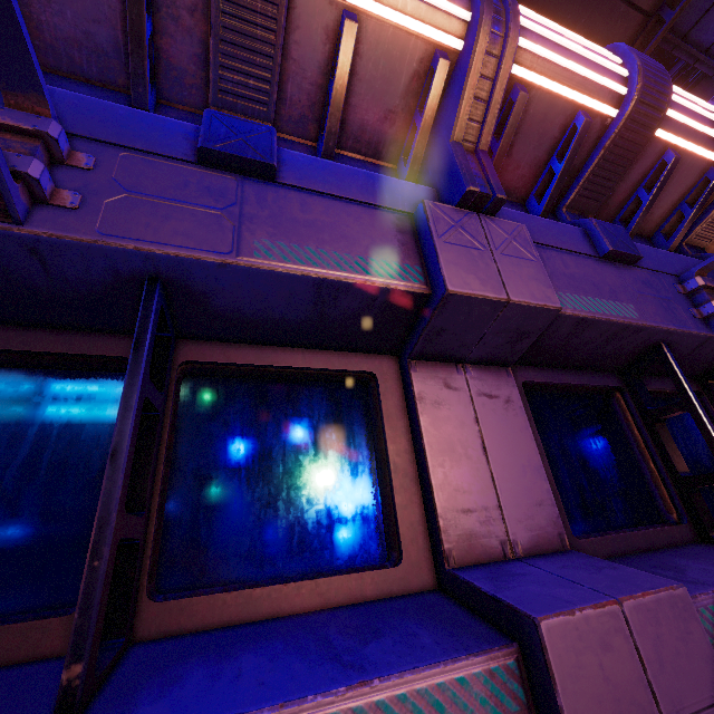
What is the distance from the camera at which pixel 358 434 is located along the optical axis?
2326 millimetres

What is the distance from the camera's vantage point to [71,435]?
1.80 metres

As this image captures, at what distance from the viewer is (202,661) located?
50.5 inches

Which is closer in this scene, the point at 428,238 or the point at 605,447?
the point at 428,238

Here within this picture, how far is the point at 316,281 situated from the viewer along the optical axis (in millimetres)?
1926

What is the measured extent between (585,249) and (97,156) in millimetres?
3450

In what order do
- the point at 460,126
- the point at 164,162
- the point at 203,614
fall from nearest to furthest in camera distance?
the point at 203,614 < the point at 164,162 < the point at 460,126

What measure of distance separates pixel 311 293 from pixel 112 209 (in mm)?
1003

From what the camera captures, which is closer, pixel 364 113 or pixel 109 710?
pixel 109 710

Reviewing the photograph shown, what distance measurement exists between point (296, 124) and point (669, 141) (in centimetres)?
337

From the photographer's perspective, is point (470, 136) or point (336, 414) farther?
point (470, 136)

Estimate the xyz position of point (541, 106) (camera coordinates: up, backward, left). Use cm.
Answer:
(199, -284, -147)

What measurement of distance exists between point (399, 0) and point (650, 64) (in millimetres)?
2253

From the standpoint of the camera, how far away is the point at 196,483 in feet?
6.18

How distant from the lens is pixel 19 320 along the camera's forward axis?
1.76m

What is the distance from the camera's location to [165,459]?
5.90ft

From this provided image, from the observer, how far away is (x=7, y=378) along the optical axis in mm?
1817

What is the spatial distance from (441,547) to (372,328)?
1.29m

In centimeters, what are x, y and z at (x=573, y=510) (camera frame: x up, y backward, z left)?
(-113, -262, -159)

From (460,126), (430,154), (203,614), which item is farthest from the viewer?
(430,154)

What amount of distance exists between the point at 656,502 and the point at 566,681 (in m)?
2.40

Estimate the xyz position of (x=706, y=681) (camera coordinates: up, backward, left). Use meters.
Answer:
(-1.29, -1.42, -1.39)

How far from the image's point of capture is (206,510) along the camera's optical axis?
1.84 m
